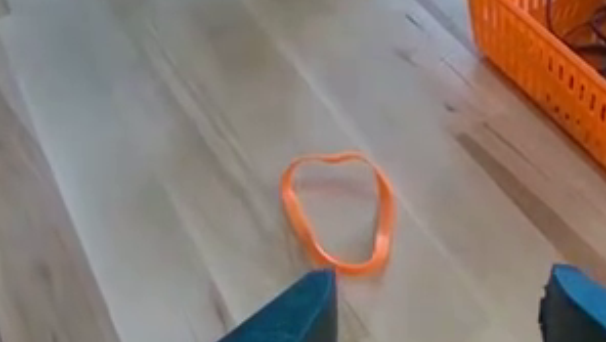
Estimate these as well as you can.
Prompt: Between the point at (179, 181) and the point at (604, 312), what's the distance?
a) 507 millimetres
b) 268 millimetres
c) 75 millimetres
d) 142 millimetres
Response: b

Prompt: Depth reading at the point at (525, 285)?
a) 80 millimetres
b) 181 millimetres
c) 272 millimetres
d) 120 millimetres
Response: c

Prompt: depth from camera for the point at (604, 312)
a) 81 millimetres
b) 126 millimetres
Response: a

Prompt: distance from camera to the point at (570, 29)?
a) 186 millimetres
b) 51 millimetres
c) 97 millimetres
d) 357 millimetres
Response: d

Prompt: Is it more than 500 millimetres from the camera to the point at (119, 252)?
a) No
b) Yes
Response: a

